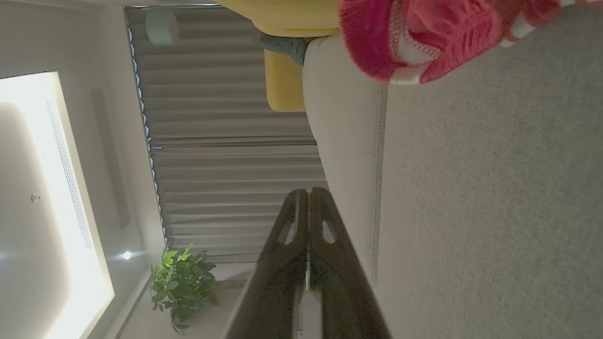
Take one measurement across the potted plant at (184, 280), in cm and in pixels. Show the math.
True size ≈ 70.8 cm
Edges: (154, 305), (208, 262)
Size in pixels = √((208 − 154)² + (305 − 262)²) = 69 px
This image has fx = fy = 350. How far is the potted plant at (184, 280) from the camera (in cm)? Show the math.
Depth = focal length × true size / size in pixels = 350 × 70.8 / 69 = 359.1 cm
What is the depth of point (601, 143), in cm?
12.9
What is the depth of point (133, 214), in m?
4.217
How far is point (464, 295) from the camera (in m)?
0.228
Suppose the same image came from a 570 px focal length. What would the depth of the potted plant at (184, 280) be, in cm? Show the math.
Depth = focal length × true size / size in pixels = 570 × 70.8 / 69 = 584.9 cm
